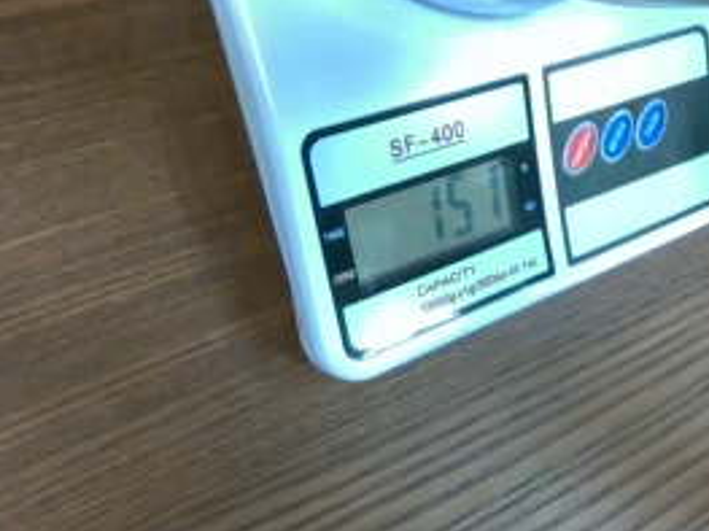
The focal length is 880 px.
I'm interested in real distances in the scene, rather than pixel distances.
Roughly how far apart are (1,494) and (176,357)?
1.81 inches

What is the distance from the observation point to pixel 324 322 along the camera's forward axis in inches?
7.94

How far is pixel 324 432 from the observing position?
0.223 m

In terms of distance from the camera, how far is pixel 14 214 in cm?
18.7

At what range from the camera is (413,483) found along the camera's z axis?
0.776 feet

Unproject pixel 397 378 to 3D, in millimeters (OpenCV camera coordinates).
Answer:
(12, 30, 232)

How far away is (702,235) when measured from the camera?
11.31 inches

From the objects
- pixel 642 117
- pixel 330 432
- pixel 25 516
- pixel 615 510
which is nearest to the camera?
pixel 25 516

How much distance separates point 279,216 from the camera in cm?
19.6

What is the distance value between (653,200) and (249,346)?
0.413ft

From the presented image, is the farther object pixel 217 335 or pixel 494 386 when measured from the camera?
pixel 494 386

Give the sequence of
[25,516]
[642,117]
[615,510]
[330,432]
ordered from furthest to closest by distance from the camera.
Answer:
[615,510]
[642,117]
[330,432]
[25,516]

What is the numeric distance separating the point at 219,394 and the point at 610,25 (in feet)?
0.463

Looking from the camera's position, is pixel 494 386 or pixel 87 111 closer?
pixel 87 111

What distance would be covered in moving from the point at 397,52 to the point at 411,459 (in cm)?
10.7

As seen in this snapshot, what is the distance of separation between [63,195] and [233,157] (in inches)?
1.55

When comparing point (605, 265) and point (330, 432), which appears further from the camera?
point (605, 265)

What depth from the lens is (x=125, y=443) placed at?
20.0 centimetres

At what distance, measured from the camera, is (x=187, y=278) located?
0.205 m

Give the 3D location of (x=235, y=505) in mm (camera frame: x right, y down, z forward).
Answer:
(-28, 58, 213)

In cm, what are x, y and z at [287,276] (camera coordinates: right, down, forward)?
(-1.6, 0.3, 21.6)

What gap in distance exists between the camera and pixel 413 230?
21.1cm

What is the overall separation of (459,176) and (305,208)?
0.043 metres
